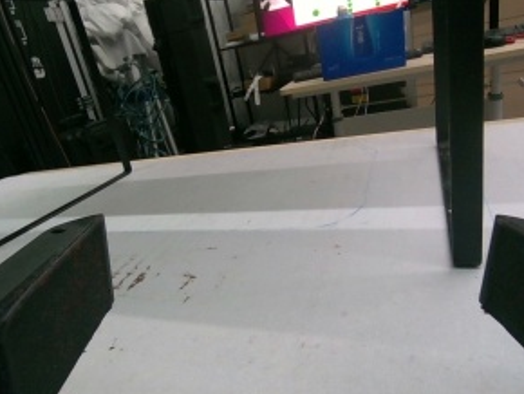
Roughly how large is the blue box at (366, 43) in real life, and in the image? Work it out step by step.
Actual size: about 24.4 cm
Edges: (318, 51), (404, 38)
Apparent size = sqrt((404 - 318)^2 + (51 - 38)^2) = 87 px
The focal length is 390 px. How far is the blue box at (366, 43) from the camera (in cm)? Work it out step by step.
Distance from the camera = focal length * actual size / apparent size = 390 * 24.4 / 87 = 109.4 cm
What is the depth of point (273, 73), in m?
3.122
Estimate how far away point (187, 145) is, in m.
2.593
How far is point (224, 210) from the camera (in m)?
0.307
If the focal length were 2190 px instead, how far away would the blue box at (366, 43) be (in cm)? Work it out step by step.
Distance from the camera = focal length * actual size / apparent size = 2190 * 24.4 / 87 = 614.2 cm
